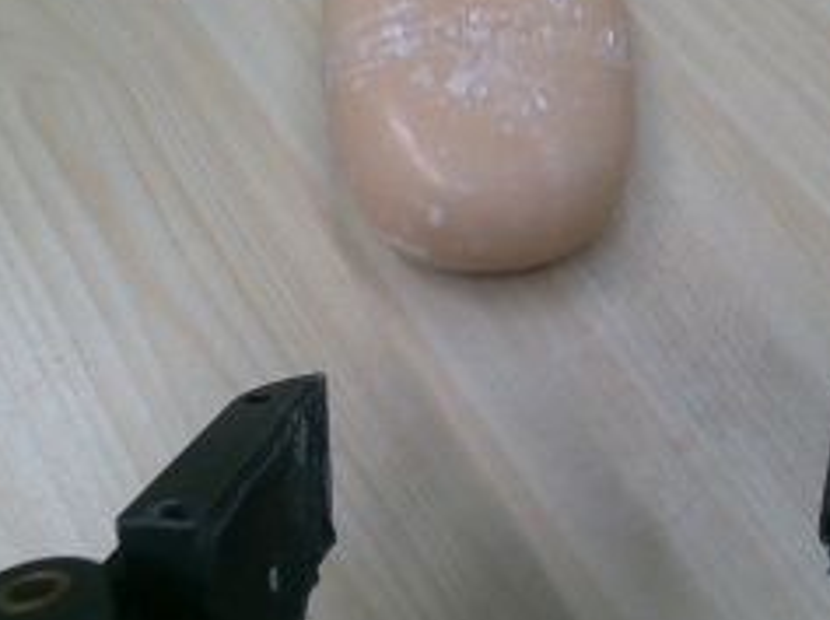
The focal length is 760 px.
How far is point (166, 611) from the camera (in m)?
0.066
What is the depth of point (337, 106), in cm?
13.5
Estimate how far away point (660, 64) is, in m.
0.164
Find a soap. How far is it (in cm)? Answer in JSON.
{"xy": [481, 96], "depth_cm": 12.9}
